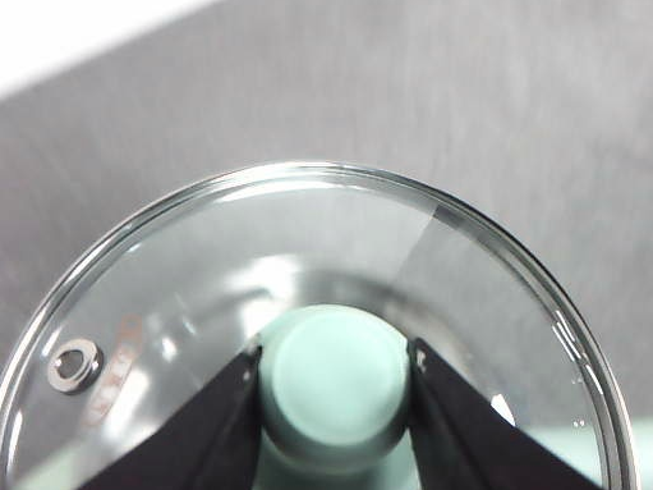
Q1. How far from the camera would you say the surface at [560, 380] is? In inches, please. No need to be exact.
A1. approximately 6 inches

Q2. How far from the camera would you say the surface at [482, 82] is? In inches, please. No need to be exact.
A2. approximately 21 inches

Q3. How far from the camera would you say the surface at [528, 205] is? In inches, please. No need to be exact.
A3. approximately 18 inches

